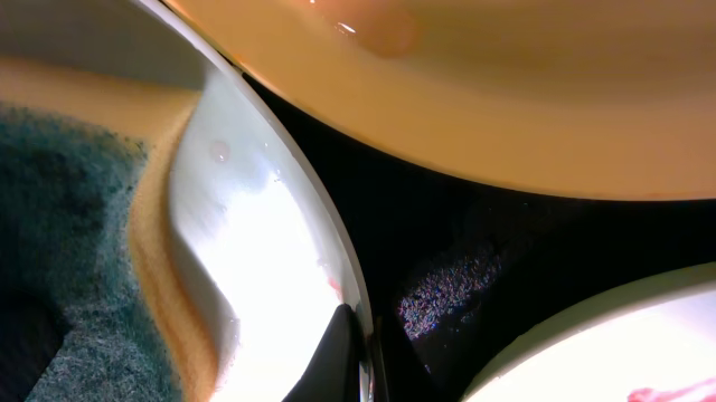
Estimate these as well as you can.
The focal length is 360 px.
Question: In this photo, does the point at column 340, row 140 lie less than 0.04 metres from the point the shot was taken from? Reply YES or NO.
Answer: NO.

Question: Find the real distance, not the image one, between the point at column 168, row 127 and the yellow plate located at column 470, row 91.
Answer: 0.071 metres.

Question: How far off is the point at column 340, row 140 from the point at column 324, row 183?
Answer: 0.011 metres.

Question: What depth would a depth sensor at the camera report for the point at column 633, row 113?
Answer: 0.070 metres.

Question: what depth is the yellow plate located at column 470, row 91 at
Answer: 0.074 metres.

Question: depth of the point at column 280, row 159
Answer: 0.086 metres.

